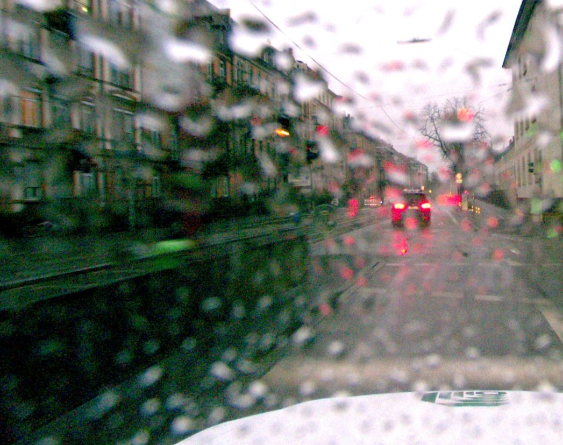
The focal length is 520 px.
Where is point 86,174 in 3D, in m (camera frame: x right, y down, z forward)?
(-10.82, -2.97, 36.97)

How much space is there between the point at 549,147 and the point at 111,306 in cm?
2138

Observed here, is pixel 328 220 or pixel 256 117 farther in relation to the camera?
pixel 256 117

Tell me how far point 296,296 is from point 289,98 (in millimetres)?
64545

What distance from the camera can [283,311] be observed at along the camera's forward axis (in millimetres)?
6911

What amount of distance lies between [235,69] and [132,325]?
2.57 metres

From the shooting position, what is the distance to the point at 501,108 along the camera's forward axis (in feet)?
93.8

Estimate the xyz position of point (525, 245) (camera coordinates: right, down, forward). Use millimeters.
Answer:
(6962, 732, 13965)

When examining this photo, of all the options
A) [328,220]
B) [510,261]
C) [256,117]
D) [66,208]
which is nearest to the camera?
[510,261]

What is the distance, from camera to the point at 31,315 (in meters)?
3.72

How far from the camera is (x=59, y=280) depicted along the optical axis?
153 inches

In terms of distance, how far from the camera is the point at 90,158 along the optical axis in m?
35.3

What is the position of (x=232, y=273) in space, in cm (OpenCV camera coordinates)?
(-44, 54, 613)

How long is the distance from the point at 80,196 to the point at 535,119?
26.6m

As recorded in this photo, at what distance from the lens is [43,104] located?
110ft

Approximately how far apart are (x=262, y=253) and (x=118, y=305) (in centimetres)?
283

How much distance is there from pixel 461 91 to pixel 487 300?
4428 centimetres

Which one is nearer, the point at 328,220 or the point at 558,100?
the point at 328,220

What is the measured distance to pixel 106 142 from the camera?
37.8 meters

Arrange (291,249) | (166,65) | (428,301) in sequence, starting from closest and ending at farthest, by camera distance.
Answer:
(166,65), (428,301), (291,249)

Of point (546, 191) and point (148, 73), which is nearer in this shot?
point (148, 73)

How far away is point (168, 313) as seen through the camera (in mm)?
5019

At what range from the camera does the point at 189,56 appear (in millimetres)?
5574
